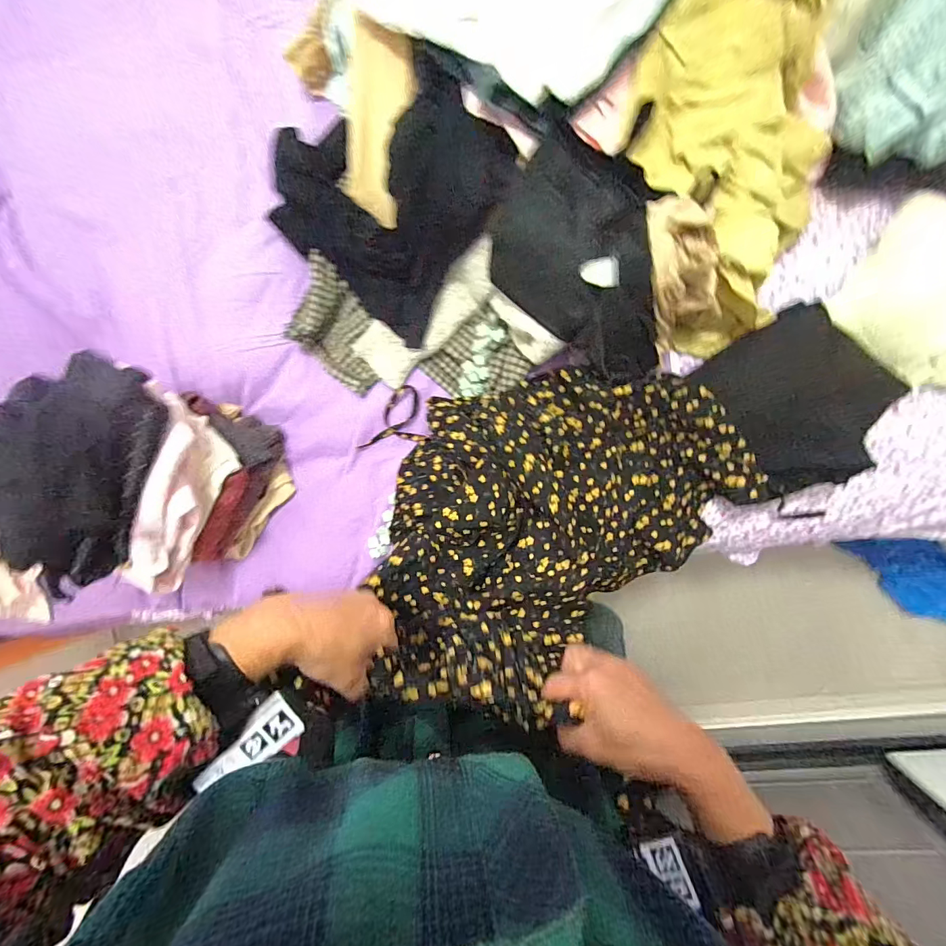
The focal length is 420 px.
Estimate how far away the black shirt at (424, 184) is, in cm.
53.0
